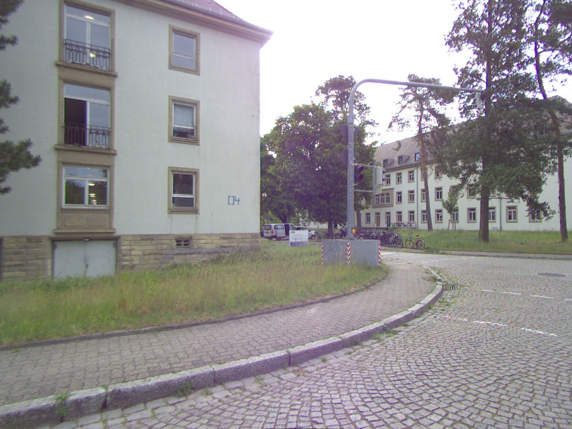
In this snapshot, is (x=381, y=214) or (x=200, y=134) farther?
(x=381, y=214)

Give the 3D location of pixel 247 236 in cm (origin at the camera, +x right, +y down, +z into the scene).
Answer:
(-210, 119, 1977)

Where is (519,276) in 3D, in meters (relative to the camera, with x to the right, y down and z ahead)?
(6.90, 1.76, 9.95)

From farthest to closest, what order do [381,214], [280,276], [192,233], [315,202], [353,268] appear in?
[381,214] > [315,202] > [192,233] > [353,268] > [280,276]

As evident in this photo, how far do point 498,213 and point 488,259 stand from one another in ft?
127

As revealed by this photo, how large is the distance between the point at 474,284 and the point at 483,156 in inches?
760

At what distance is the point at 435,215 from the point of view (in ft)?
188

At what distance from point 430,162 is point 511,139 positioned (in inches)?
988

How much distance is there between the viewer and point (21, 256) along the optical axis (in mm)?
15248

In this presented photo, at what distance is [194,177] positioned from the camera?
1853 cm

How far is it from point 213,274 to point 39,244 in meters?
11.5

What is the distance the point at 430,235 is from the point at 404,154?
41.5 metres

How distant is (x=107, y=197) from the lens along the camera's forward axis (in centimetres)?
1679

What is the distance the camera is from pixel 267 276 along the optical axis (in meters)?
8.63

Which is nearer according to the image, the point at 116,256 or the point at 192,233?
the point at 116,256

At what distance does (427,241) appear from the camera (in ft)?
79.4

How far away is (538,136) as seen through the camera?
19.5 metres

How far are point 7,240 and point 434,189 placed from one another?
55.4 meters

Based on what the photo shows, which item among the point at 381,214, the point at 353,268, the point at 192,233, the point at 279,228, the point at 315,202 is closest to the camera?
the point at 353,268

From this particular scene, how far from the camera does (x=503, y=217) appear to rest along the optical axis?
46.4 m

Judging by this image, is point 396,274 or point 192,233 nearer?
point 396,274

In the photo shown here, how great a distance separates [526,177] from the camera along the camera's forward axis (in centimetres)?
1894

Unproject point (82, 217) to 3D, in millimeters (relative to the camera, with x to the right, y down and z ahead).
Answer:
(-8996, 112, 16257)
